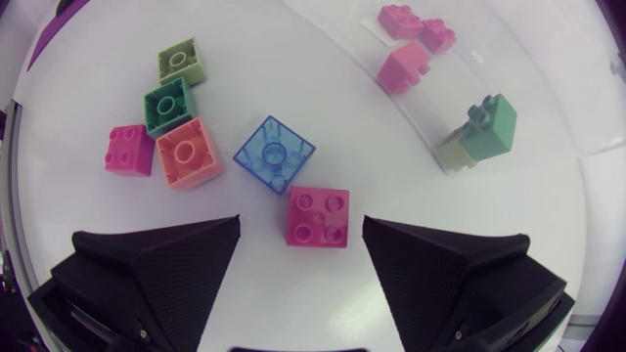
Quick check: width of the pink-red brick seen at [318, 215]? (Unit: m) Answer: 0.031 m
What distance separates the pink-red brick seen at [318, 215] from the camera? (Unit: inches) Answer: 4.4 in
